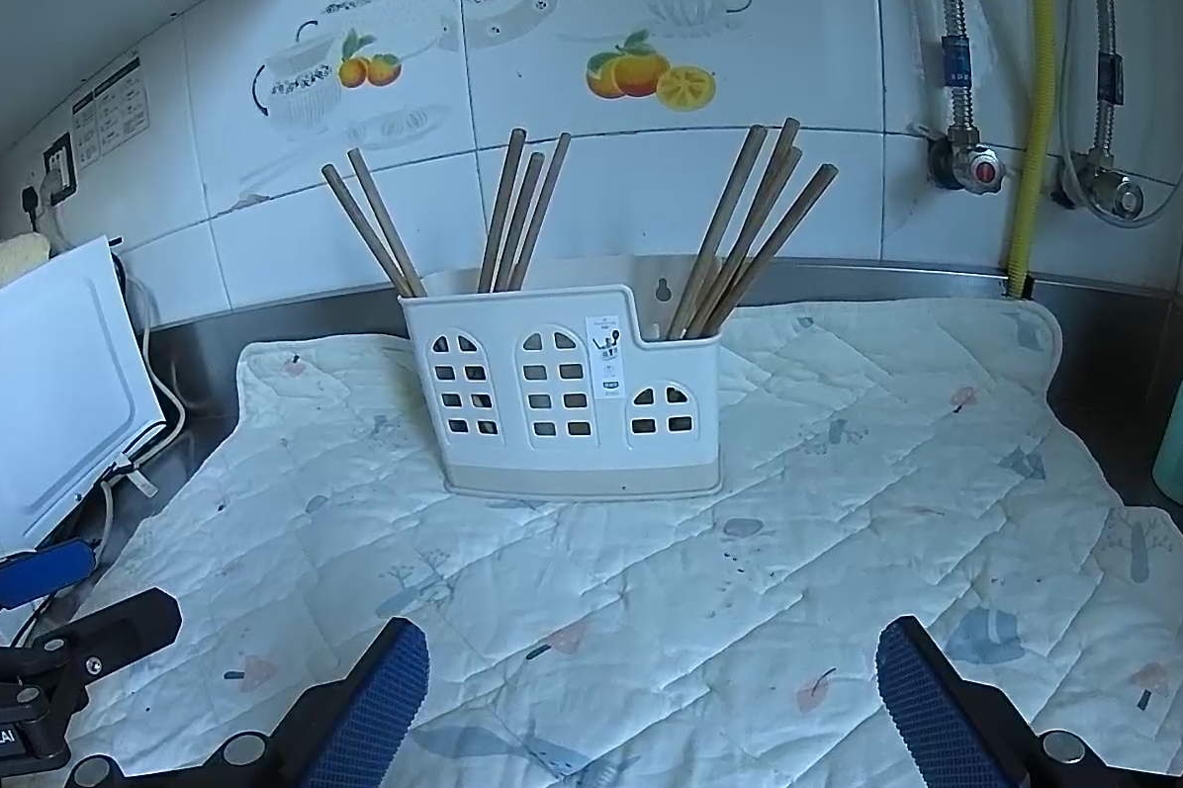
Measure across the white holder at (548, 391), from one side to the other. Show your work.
Real span ≈ 15.6 cm
Opposite edges: (558, 261), (567, 498)
Span in pixels = √((567 − 558)² + (498 − 261)²) = 237 px
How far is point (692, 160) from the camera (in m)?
0.436
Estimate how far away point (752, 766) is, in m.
0.225
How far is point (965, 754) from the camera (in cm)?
6.7
